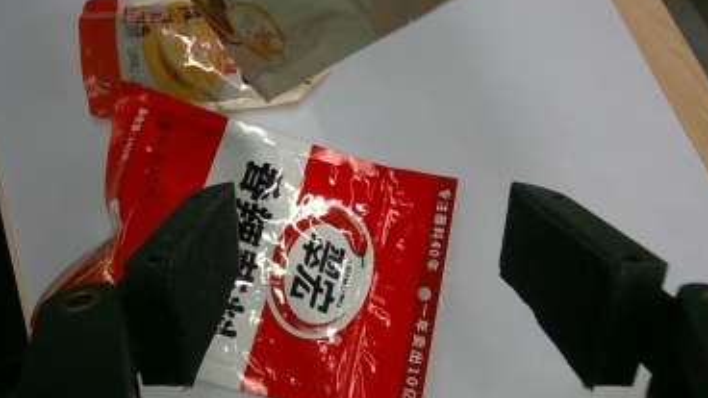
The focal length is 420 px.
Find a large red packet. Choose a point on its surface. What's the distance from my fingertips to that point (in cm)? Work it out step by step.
Where the fingertips would meet: at (368, 206), depth ≈ 11.2 cm
Large red packet: at (320, 347), depth ≈ 24.6 cm
Forward = object depth - fingertip depth = 24.6 - 11.2 = 13.4 cm
Right of the fingertips ≈ -1.8 cm
Down from the fingertips ≈ 9.1 cm
Straight-line distance = √(forward² + right² + down²) = √(13.4² + (-1.8)² + 9.1²) = 16.3 cm
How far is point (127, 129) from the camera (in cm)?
24.8
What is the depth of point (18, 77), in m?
0.262
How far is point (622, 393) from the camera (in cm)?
28.1
